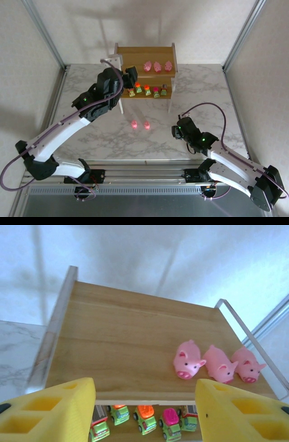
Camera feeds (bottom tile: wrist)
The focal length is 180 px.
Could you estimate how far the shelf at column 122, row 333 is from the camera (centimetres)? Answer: 23.4 cm
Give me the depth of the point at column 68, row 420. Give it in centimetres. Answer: 6.5 cm
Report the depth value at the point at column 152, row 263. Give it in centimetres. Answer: 50.1 cm
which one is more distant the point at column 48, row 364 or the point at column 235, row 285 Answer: The point at column 235, row 285
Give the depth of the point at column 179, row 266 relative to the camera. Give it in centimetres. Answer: 51.7 cm
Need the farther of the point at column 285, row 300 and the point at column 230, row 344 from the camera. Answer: The point at column 285, row 300
